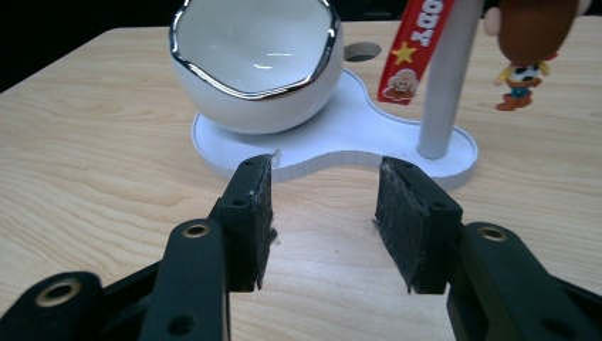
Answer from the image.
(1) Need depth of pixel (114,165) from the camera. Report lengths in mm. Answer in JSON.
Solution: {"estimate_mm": 301}
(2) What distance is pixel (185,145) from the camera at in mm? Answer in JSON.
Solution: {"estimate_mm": 300}
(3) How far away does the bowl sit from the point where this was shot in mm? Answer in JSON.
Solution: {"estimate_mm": 287}
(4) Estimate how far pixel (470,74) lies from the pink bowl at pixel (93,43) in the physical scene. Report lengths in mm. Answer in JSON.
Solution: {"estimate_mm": null}
